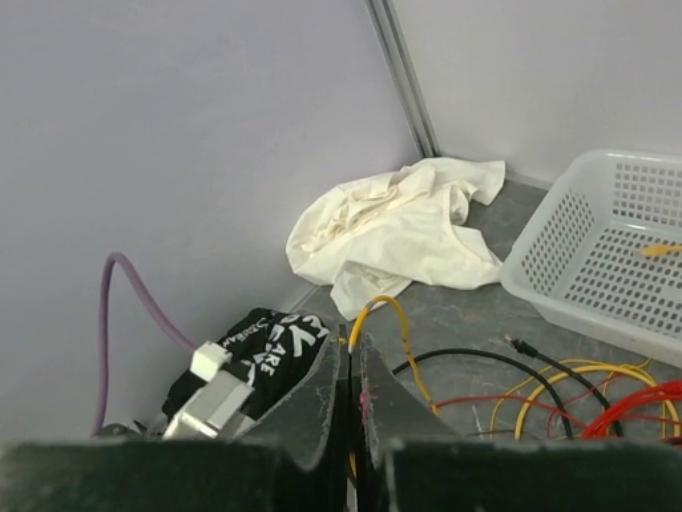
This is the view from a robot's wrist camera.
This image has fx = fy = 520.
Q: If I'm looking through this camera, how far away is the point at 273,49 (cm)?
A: 77.2 centimeters
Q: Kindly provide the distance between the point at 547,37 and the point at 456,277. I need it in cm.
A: 34.1 centimeters
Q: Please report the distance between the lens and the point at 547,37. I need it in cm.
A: 67.4 centimeters
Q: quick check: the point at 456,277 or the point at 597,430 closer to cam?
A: The point at 597,430
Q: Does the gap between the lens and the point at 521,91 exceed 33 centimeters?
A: Yes
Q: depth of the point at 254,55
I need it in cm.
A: 75.6 centimeters
